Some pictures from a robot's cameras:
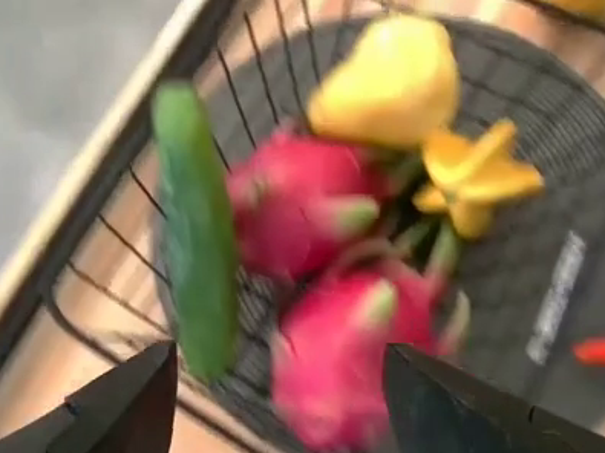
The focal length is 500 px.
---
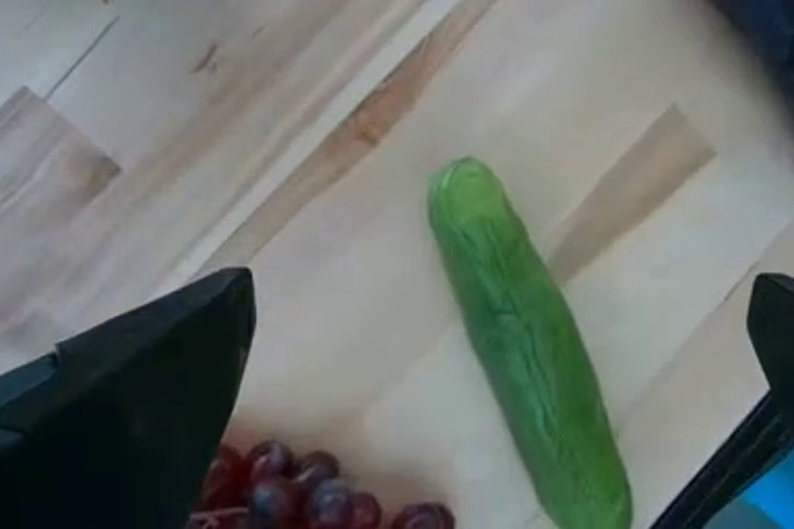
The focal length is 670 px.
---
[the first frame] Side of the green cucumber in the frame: left.
